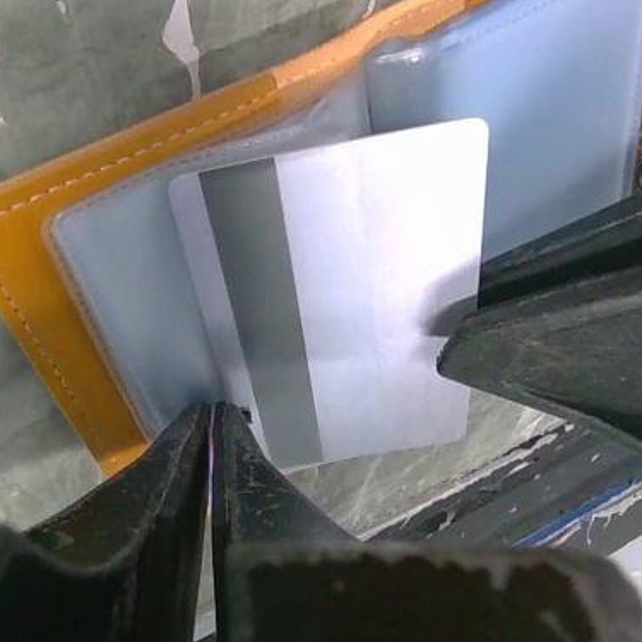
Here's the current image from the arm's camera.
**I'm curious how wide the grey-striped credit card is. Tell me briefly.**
Around 5.3 centimetres, I'd say.

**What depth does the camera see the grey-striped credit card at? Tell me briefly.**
Approximately 12.5 centimetres.

